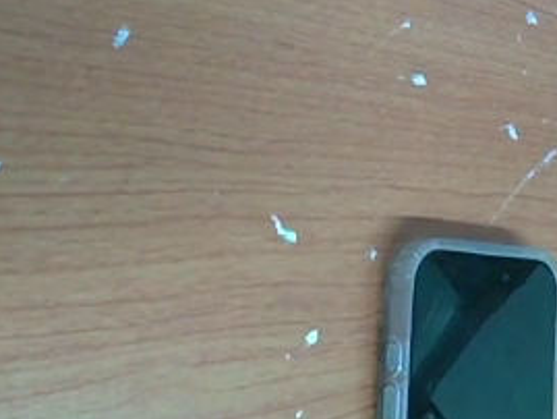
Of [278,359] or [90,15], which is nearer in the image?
[90,15]

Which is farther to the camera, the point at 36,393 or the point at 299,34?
the point at 299,34

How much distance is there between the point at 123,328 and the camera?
20.0 centimetres

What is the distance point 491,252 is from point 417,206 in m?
0.029

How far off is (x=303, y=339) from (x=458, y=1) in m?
0.129

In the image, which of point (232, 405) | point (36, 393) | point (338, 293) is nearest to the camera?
point (36, 393)

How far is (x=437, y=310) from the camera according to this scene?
24.8 cm

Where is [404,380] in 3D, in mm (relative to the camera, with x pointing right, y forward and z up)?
(37, 239, -50)

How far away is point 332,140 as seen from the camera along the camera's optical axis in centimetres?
23.9

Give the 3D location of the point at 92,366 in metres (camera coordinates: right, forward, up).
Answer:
(-0.044, 0.195, -0.037)

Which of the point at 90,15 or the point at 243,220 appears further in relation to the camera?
the point at 243,220

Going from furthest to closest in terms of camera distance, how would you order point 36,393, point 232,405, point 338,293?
point 338,293 > point 232,405 > point 36,393

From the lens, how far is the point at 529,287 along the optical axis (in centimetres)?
27.2

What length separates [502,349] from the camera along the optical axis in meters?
0.264

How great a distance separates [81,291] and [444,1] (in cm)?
15.6

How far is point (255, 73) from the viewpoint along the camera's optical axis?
0.225m

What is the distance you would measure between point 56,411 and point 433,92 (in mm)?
152

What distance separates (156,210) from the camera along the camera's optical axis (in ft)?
0.676

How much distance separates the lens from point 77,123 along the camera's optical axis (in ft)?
0.640

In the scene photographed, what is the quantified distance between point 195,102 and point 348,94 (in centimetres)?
5.3

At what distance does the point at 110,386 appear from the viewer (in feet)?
0.648

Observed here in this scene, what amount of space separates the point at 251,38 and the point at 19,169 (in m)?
0.074

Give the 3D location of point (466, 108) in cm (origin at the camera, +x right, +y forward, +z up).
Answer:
(6.5, 27.4, 3.4)
